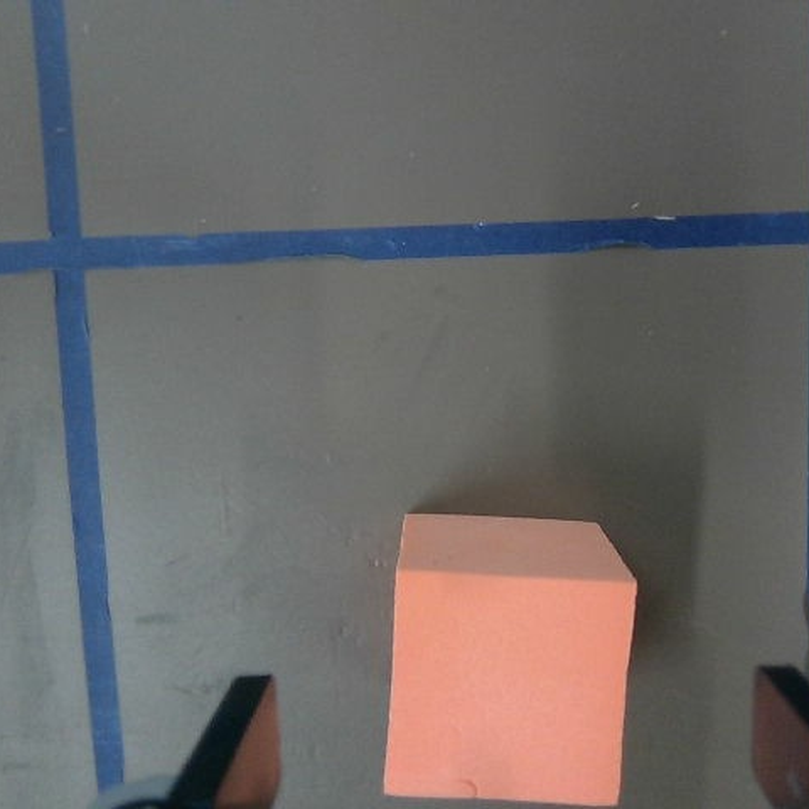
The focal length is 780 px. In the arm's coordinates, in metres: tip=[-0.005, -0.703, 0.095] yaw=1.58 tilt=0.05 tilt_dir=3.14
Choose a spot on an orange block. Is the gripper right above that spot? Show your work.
Orange block: pixel (513, 607)
Where the gripper would land: (501, 636)
Offset right in the image ≈ 0.003 m
Offset up in the image ≈ 0.007 m
Image right, in the arm's axes = (cos(yaw), sin(yaw)) = (cos(1.58), sin(1.58)) = (-0.009, 1.000)
Image up, in the arm's axes = (-sin(yaw), cos(yaw)) = (-1.000, -0.009)
Move = offset right × image right + offset up × image up = 0.003 × (-0.009, 1.000) + 0.007 × (-1.000, -0.009) = (-0.007, 0.003) m
New position = tip + move = (-0.005, -0.703) + (-0.007, 0.003) = (-0.012, -0.700) m
Distance to move = √((-0.007)² + 0.003²) = 0.008 m
Lined up (within 0.02 m)? 0.008 < 0.02, so yes
